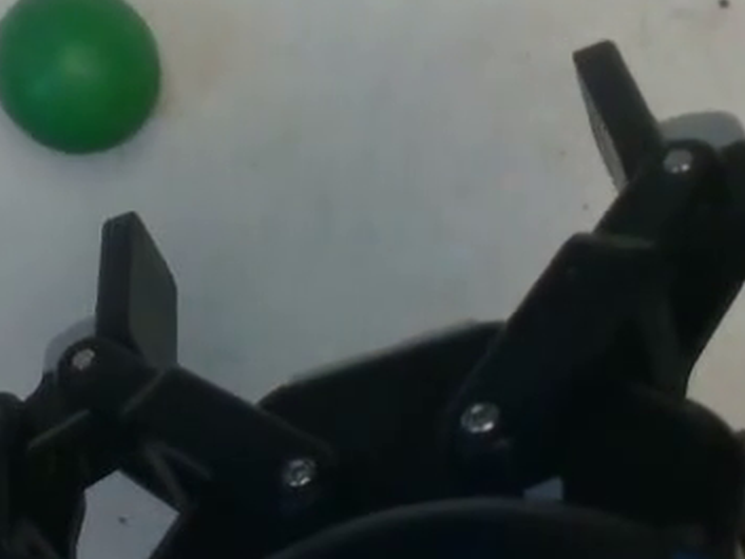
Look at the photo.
- Tell me the distance between the camera and the ball at column 74, row 64.
A. 539 millimetres
B. 314 millimetres
C. 925 millimetres
- B
- Determine the physical width of the ball at column 74, row 64.
A. 20 millimetres
B. 9 millimetres
C. 43 millimetres
D. 95 millimetres
- C
